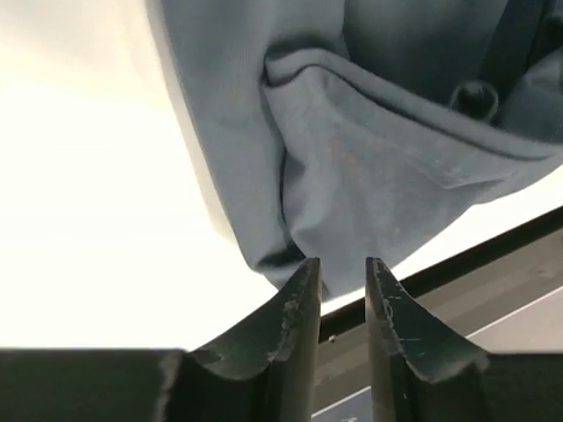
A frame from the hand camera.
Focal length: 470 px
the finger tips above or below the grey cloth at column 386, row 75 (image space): Below
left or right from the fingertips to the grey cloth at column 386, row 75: Right
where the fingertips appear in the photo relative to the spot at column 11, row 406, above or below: Above
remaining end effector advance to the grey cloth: 4.5 inches
